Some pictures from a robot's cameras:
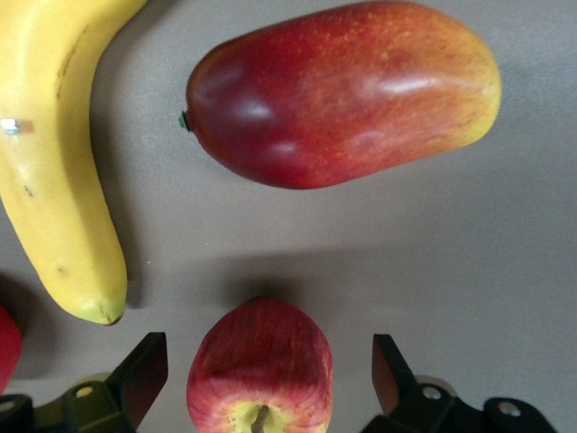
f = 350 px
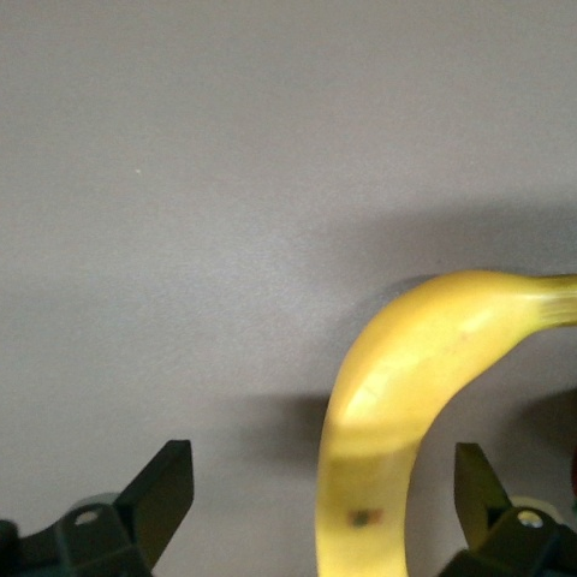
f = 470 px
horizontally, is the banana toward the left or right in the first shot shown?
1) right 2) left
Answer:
2) left
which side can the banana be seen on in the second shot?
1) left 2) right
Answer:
2) right
